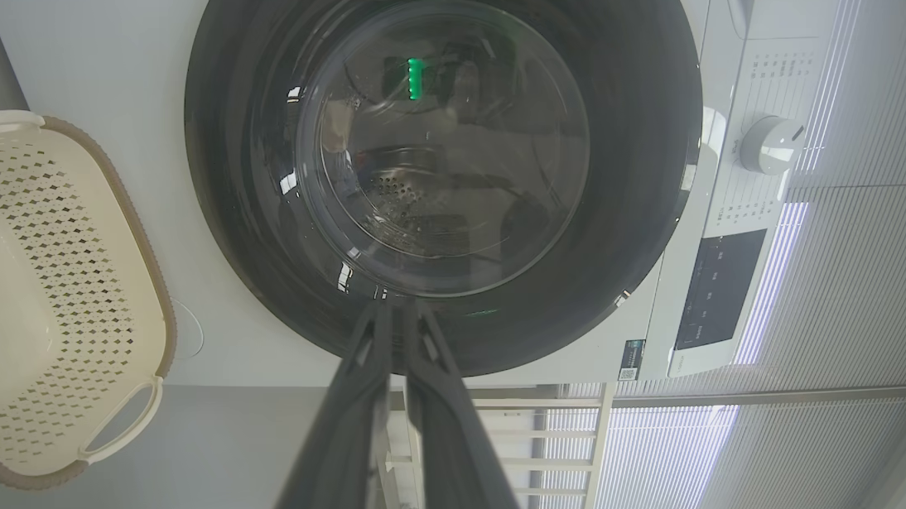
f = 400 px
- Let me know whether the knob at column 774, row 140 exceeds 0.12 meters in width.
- No.
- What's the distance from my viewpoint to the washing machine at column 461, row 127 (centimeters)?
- 40.1 centimeters.
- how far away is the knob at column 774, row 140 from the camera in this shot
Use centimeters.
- 37.0 centimeters.
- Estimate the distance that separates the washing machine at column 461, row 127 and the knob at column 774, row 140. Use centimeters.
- 29.7 centimeters.
